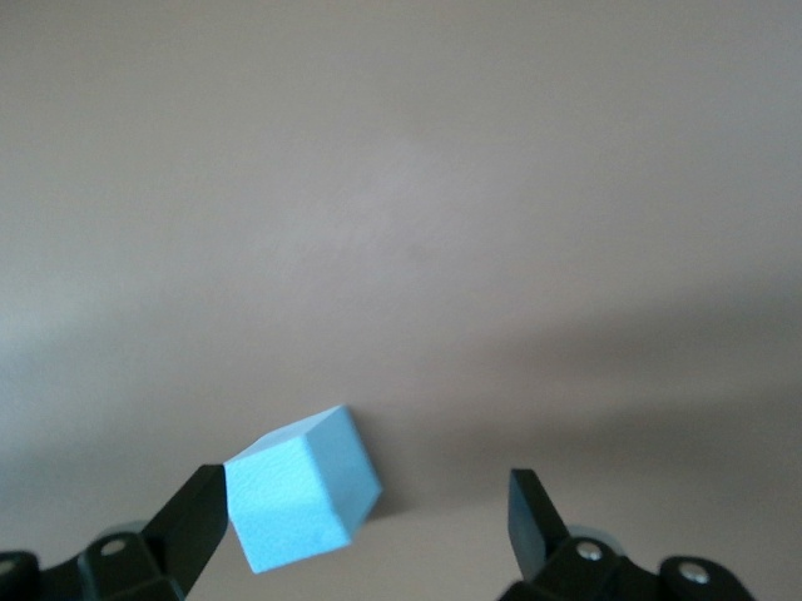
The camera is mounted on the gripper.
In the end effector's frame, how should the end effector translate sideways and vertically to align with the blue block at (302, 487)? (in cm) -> left: 3.7, down: 3.5
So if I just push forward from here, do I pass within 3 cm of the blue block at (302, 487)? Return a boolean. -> False
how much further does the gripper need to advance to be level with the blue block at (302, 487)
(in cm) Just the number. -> 6.1
